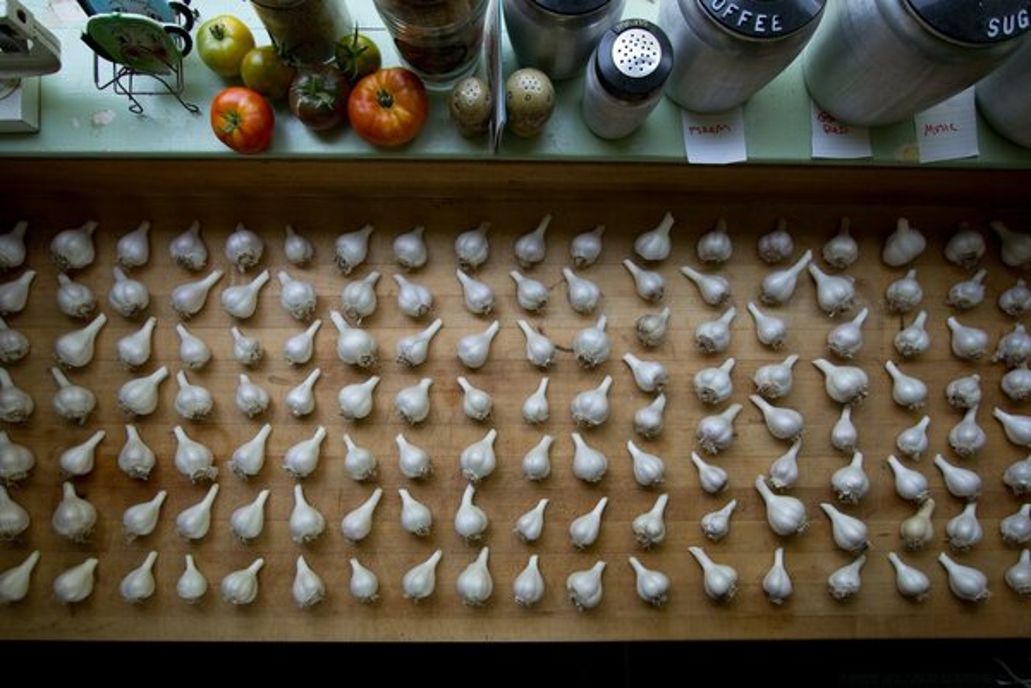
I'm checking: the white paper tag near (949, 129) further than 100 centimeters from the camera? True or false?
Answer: False
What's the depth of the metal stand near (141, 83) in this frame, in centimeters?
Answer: 85.8 centimeters or so.
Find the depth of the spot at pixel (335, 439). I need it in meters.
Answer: Looks like 0.934 meters.
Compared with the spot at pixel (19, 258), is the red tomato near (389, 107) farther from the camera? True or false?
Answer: False
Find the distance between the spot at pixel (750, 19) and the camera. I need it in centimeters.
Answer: Maybe 72.5 centimeters.
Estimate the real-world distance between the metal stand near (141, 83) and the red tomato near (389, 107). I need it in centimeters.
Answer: Roughly 23.3 centimeters in a straight line.
